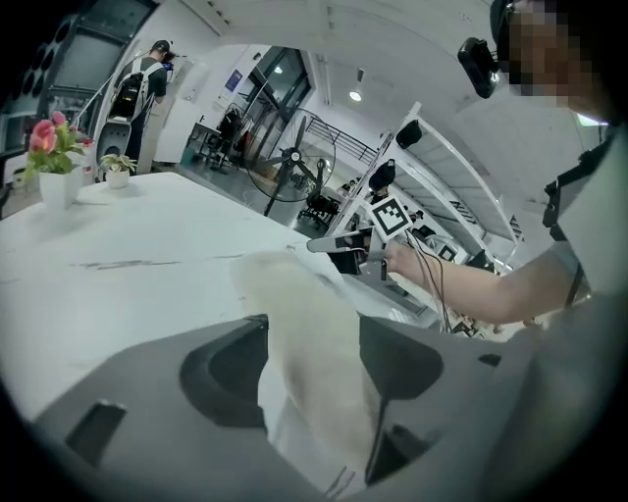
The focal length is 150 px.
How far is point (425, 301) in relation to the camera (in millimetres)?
1279

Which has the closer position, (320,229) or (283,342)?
(283,342)

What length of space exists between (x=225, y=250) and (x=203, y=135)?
145.60 inches

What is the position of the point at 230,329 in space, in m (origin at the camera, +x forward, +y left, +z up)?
(0.062, 0.041, -0.040)

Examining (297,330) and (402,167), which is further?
(402,167)

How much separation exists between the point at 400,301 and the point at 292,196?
7.004 feet

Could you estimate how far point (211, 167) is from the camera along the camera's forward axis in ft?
8.450

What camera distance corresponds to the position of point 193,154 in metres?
1.938

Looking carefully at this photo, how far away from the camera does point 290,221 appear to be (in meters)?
2.265

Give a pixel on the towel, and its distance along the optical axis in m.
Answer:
[294, 289], 0.278 m

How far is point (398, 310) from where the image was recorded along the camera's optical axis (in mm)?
1846

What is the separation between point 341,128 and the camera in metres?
5.625

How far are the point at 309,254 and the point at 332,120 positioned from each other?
7.777m

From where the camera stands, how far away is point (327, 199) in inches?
99.39

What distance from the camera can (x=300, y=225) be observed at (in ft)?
7.698

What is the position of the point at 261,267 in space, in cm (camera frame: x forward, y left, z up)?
(28.3, 10.2, -3.9)

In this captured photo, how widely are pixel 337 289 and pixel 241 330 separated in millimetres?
316

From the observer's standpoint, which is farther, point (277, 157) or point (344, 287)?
point (277, 157)
